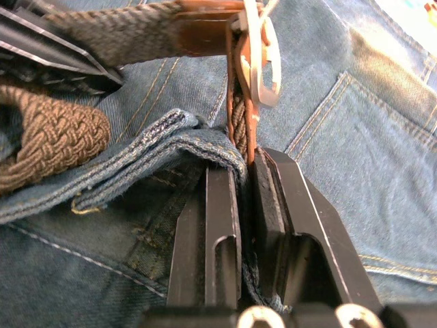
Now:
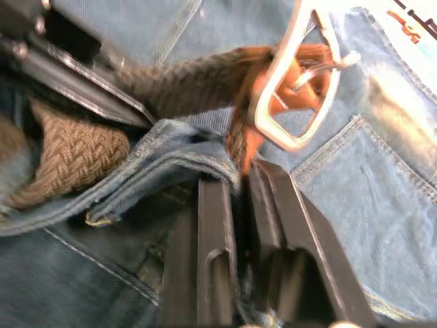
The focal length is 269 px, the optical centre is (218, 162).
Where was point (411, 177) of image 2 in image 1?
[405, 126]
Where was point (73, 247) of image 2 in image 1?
[55, 245]
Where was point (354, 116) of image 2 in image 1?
[340, 74]
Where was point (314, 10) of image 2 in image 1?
out of view
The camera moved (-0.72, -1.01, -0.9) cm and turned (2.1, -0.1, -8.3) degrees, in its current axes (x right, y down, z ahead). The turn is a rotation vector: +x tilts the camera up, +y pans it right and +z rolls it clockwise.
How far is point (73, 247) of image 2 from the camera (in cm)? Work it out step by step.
Same point in image 1: (55, 245)
Lens distortion: small
Corrected for the turn = (55, 245) rotated by (-2.1, 0.1, 8.3) degrees = (43, 231)
Disparity in x = 43 - 73 = -30 px
Pixels from centre = 43 - 218 = -175 px
Depth = (focal length · move right - pixels from centre · move ahead) / disparity = (269 · (-0.72) - (-175) · (-0.9)) / (-30) = (-193.68 - 157.5) / (-30) = -351.18 / (-30) = 11.7 cm
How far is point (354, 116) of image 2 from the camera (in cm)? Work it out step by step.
Same point in image 1: (340, 74)
Lens distortion: small
Corrected for the turn = (340, 74) rotated by (-2.1, 0.1, 8.3) degrees = (350, 103)
Disparity in y = 103 - 116 = -13 px
Pixels from centre = 103 - 162 = -59 px
Depth = (focal length · move down - pixels from centre · move ahead) / disparity = (269 · (-1.01) - (-59) · (-0.9)) / (-13) = (-271.69 - 53.1) / (-13) = -324.79 / (-13) = 25.0 cm
